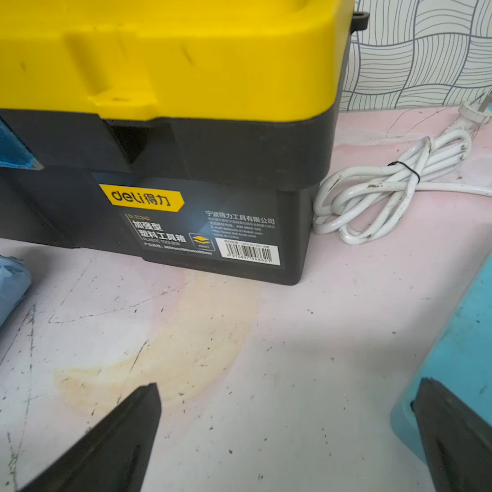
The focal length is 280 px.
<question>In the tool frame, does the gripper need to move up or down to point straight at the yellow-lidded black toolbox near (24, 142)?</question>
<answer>Up</answer>
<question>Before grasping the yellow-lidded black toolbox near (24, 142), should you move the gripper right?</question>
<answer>No</answer>
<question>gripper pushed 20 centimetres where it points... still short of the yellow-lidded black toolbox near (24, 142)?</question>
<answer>No</answer>
